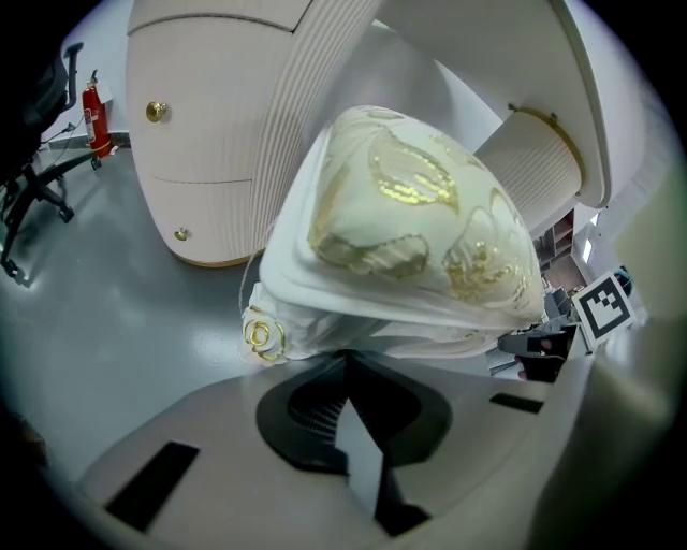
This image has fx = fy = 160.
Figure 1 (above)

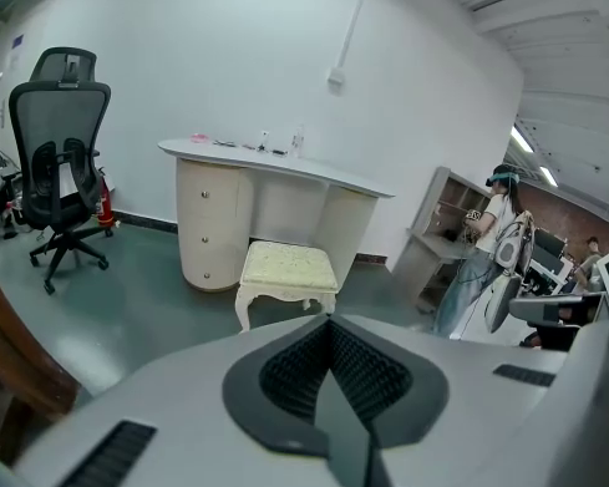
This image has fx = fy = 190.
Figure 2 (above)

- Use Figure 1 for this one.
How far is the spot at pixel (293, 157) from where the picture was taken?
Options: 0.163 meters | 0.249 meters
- 0.249 meters
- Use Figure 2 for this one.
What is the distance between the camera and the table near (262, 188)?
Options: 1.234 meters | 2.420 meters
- 1.234 meters
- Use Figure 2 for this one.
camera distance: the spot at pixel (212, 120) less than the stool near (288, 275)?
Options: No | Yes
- No
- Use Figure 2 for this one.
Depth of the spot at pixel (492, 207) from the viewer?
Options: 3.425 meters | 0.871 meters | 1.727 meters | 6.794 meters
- 0.871 meters
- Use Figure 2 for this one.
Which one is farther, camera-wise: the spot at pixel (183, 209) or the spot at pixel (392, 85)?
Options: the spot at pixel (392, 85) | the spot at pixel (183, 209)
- the spot at pixel (392, 85)
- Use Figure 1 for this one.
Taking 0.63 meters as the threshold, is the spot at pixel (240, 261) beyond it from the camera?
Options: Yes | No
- No
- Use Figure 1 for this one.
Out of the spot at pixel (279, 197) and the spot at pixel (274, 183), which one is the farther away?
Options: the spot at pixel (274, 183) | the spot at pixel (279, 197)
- the spot at pixel (279, 197)
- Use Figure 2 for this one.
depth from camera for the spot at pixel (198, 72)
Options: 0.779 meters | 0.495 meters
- 0.779 meters
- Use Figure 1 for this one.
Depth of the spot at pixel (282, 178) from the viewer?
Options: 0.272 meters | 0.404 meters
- 0.272 meters
